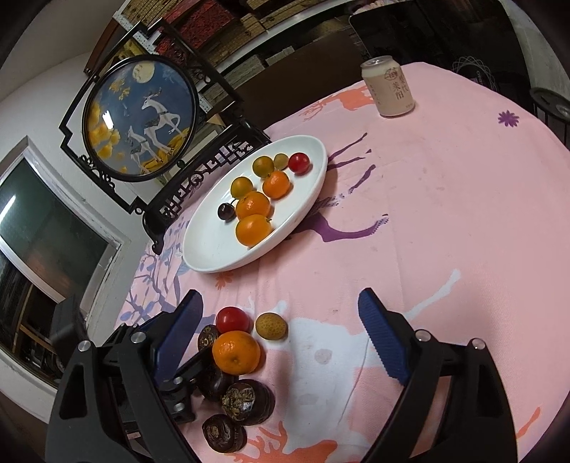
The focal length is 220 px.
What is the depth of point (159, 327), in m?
0.074
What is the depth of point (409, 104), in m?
0.243
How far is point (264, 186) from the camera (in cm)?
28.3
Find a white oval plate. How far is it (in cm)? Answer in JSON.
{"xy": [214, 256], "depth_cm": 29.5}
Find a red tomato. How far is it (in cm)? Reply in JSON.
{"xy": [232, 320], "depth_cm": 18.4}
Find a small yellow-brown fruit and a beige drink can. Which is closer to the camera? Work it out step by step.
Small yellow-brown fruit: at (271, 325), depth ≈ 16.5 cm
Beige drink can: at (388, 90), depth ≈ 23.5 cm
Comparison: 16.5 < 23.5
Closer: small yellow-brown fruit
